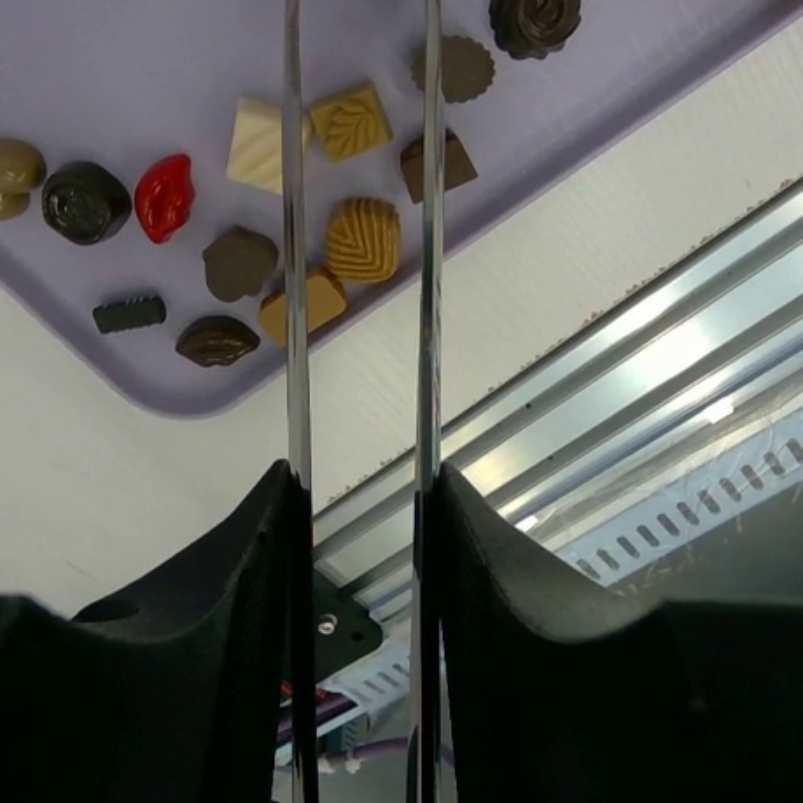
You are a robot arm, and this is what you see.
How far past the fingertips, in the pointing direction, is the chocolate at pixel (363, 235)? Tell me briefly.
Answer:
113 millimetres in the pointing direction.
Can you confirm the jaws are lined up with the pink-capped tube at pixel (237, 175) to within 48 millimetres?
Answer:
I don't see the pink-capped tube anywhere in the frame.
